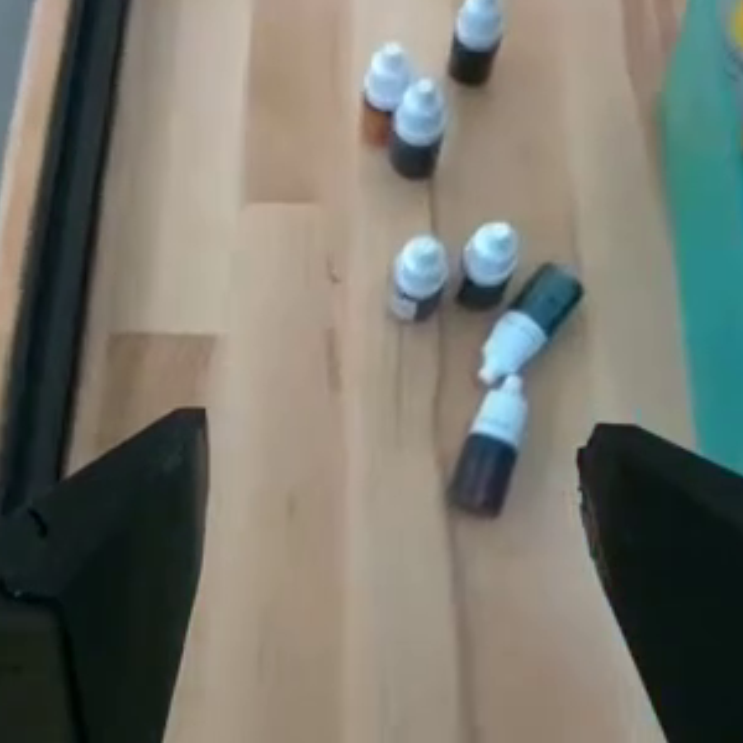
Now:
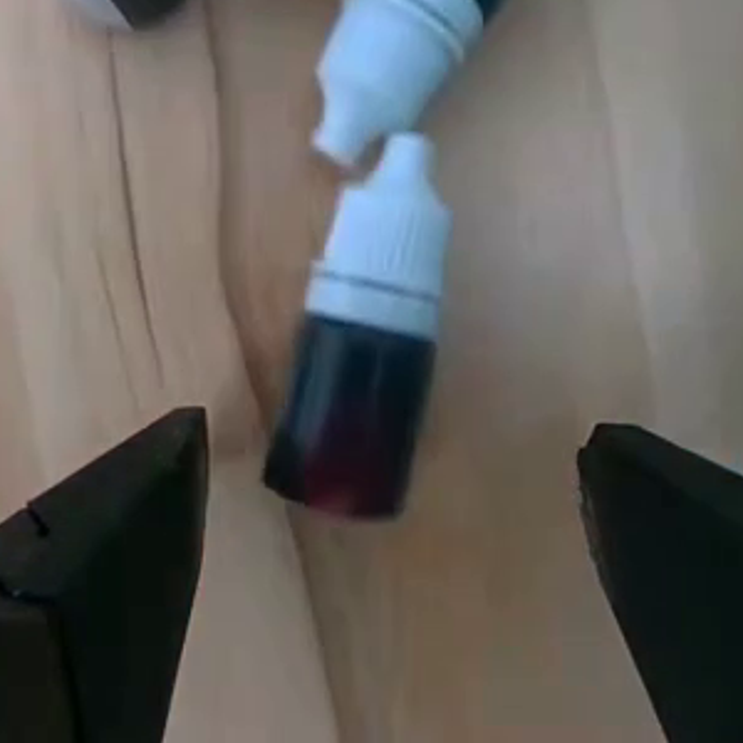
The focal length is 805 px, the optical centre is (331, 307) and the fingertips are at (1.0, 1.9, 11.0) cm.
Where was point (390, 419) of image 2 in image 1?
[497, 476]
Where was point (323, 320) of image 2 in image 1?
[475, 435]
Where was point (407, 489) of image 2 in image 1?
[502, 507]
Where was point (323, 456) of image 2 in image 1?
[471, 483]
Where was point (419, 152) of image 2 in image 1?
[518, 382]
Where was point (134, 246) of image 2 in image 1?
[398, 404]
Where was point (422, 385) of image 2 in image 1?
[511, 467]
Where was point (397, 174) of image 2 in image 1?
[509, 388]
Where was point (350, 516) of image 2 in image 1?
[476, 515]
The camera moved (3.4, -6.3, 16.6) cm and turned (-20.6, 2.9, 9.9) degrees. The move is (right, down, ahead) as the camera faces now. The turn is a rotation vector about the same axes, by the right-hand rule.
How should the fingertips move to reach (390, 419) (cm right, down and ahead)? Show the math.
Match in image 1: (497, 476)
Lens distortion: small
Corrected for the turn = (497, 476) rotated by (20.6, -2.9, -9.9) degrees = (455, 157)
Parallax in y = 157 - 419 = -262 px
Pixels from centre = 157 - 307 = -150 px
Depth = (focal length * move down - pixels from centre * move ahead) / parallax = (805 * (-6.3) - (-150) * 16.6) / (-262) = (-5071.5 - (-2490)) / (-262) = -2581.5 / (-262) = 9.9 cm
Right of the camera = (x - centre x) * depth / focal length = (390 - 331) * 9.9 / 805 = 0.7 cm
Down from the camera = (y - centre y) * depth / focal length = (419 - 307) * 9.9 / 805 = 1.4 cm
Offset = (right, down, depth) - fingertips = (0.7, 1.4, 9.9) - (1.0, 1.9, 11.0) = (-0.3, -0.5, -1.1) cm
If I closed now, would that point be between the fingertips? yes
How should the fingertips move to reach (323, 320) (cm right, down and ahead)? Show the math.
Match in image 1: (475, 435)
Lens distortion: small
Corrected for the turn = (475, 435) rotated by (20.6, -2.9, -9.9) degrees = (429, 120)
Parallax in y = 120 - 320 = -200 px
Pixels from centre = 120 - 307 = -187 px
Depth = (focal length * move down - pixels from centre * move ahead) / parallax = (805 * (-6.3) - (-187) * 16.6) / (-200) = (-5071.5 - (-3104.2)) / (-200) = -1967.3 / (-200) = 9.8 cm
Right of the camera = (x - centre x) * depth / focal length = (323 - 331) * 9.8 / 805 = -0.1 cm
Down from the camera = (y - centre y) * depth / focal length = (320 - 307) * 9.8 / 805 = 0.2 cm
Offset = (right, down, depth) - fingertips = (-0.1, 0.2, 9.8) - (1.0, 1.9, 11.0) = (-1.1, -1.7, -1.2) cm
If I closed now, would that point be between the fingertips? no
